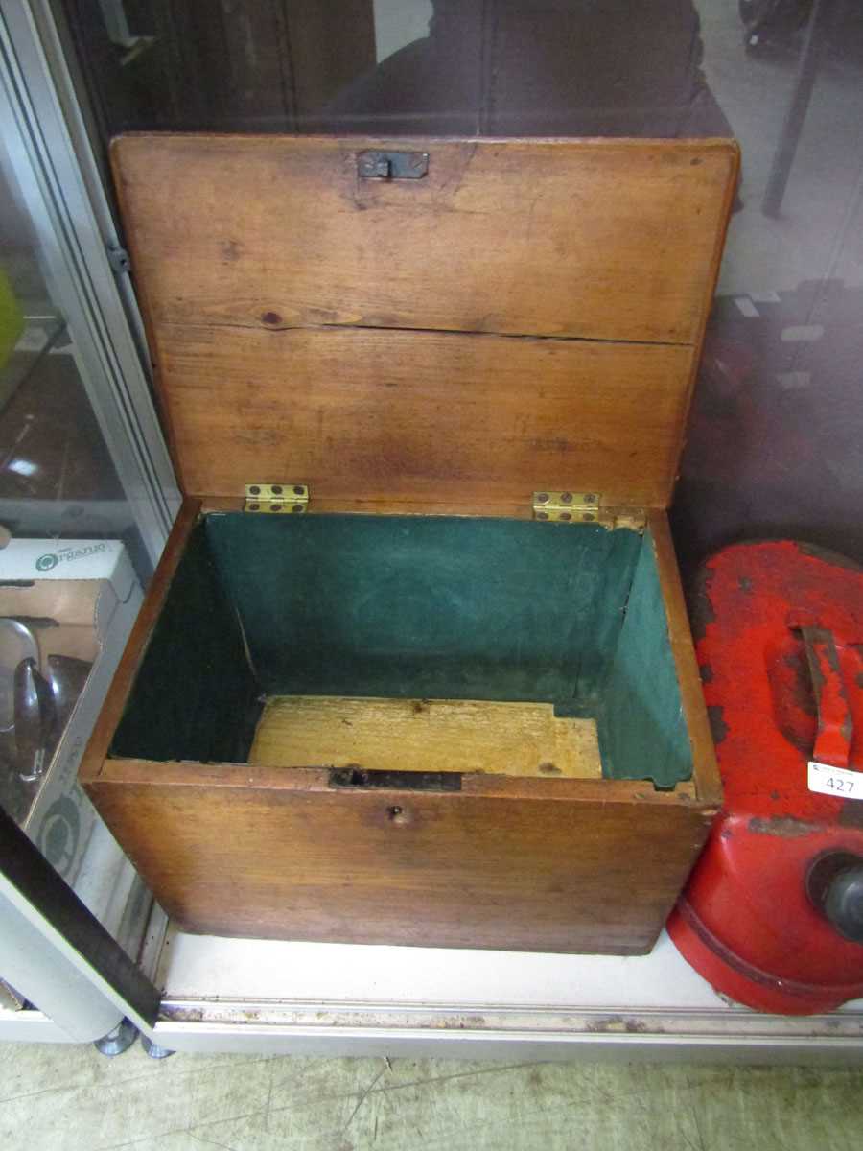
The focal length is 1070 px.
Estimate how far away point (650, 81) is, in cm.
91.4
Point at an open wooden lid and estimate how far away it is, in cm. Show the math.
Location: (426, 310)
Edges: (140, 295), (702, 318)
Size in pixels = sqrt((702 - 140)^2 + (318 - 295)^2) = 562 px
Physical size: about 43.6 cm
Depth = focal length * physical size / size in pixels = 1070 * 43.6 / 562 = 83.0 cm
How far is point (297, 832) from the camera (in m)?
0.76
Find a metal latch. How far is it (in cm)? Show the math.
Location: (392, 165)
Edges: (357, 165), (427, 165)
Size in pixels = 427 - 357 = 70 px
Physical size: about 5.0 cm
Depth = focal length * physical size / size in pixels = 1070 * 5.0 / 70 = 76.4 cm
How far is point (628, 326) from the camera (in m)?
0.83
